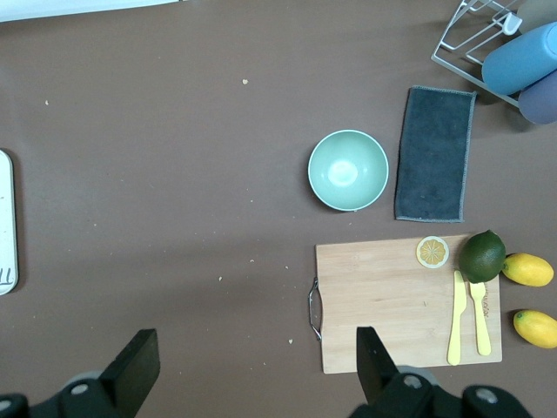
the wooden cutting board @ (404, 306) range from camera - 598 millimeters
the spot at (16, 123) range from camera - 592 millimeters
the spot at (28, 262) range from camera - 603 millimeters
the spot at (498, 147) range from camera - 599 millimeters
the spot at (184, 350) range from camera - 610 millimeters
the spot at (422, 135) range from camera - 591 millimeters
